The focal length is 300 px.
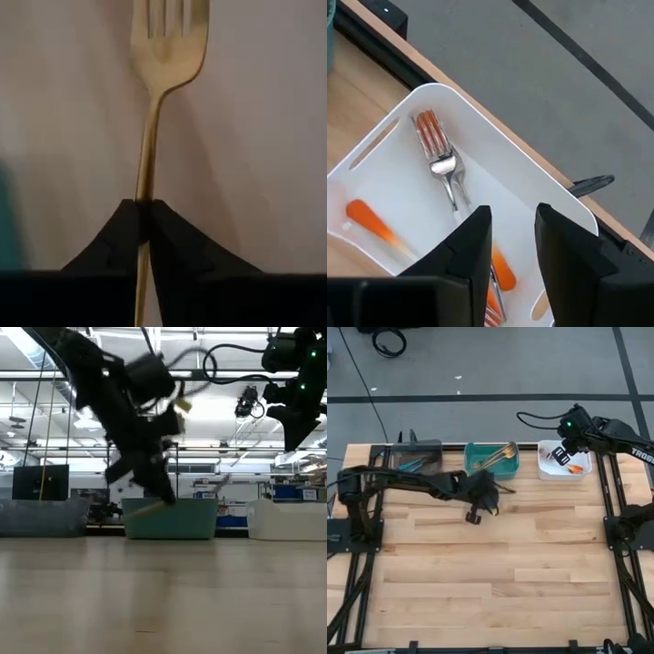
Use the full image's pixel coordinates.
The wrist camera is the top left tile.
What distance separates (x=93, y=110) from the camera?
17.8 centimetres

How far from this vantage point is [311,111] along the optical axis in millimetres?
149

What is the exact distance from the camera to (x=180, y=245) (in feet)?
0.23

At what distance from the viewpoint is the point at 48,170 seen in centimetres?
18.2

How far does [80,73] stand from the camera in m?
0.18

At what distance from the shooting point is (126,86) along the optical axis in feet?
0.57

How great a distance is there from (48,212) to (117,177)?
53mm

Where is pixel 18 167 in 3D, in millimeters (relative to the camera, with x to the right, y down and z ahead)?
(-98, 3, 188)

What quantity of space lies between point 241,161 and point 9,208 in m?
0.15

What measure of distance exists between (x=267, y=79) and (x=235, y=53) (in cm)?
2.2

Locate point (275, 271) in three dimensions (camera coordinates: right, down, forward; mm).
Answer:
(52, 51, 146)

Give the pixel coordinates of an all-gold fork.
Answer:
(158, 100)

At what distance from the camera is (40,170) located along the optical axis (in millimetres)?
184

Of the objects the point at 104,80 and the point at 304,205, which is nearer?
the point at 304,205

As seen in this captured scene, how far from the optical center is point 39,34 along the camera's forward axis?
19.5cm

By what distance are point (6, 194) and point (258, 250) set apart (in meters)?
0.16

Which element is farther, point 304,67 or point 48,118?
point 48,118
